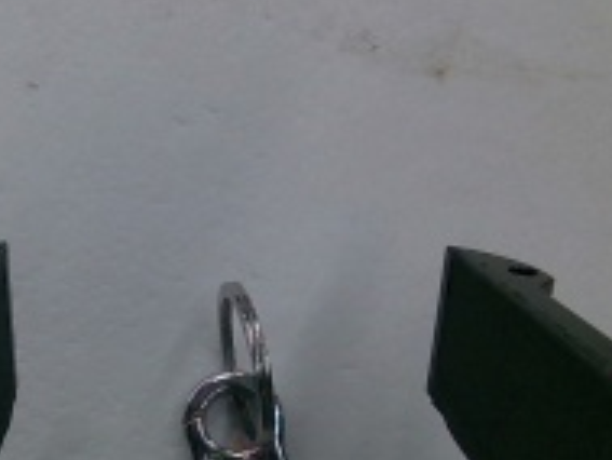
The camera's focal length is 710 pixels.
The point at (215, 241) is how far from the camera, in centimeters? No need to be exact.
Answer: Approx. 14 centimeters.
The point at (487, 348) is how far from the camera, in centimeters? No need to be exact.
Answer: Approx. 10 centimeters.
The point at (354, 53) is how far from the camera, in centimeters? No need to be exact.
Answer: Approx. 16 centimeters.
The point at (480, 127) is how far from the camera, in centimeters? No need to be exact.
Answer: Approx. 16 centimeters.
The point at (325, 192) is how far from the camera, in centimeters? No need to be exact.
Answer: Approx. 15 centimeters.
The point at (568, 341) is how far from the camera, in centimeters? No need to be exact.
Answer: Approx. 8 centimeters.
